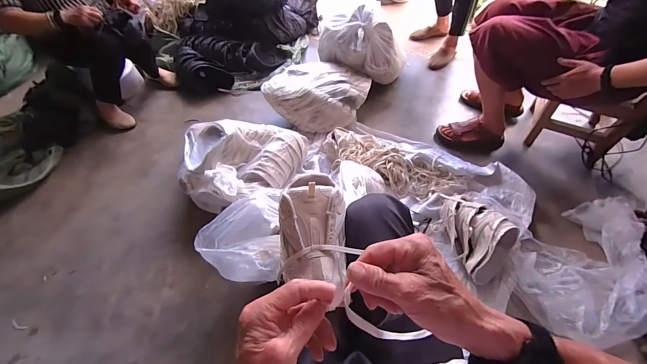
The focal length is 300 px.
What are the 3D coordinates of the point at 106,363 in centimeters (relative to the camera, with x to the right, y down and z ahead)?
(-62.9, 52.5, 87.2)

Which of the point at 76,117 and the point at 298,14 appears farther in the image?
the point at 298,14

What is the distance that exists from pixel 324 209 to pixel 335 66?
1.06 meters

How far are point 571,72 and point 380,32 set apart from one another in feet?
2.41

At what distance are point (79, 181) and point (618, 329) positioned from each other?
195.9 centimetres

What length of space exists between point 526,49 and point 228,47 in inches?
54.04

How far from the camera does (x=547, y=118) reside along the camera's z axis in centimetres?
119.0

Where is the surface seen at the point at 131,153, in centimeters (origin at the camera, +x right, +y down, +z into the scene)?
(-86.9, -13.0, 135.9)

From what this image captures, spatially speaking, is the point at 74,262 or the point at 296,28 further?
the point at 296,28

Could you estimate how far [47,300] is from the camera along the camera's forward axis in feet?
3.21

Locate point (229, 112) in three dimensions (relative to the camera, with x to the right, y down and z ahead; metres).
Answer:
(-0.482, -0.355, 1.544)

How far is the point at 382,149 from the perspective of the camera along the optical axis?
121.2cm

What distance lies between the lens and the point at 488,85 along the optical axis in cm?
110.4

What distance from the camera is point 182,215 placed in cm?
114.4

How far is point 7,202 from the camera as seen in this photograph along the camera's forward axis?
47.90 inches

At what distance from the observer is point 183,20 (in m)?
1.80

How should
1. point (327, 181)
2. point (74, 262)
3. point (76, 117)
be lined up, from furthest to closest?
1. point (76, 117)
2. point (74, 262)
3. point (327, 181)

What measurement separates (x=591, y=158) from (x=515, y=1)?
26.74 inches

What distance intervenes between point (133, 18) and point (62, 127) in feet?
2.09

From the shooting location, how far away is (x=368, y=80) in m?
1.41

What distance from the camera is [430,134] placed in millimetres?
1443

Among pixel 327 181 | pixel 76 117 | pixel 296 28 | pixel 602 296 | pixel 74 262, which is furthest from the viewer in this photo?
pixel 296 28

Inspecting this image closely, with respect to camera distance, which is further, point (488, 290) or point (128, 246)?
point (128, 246)
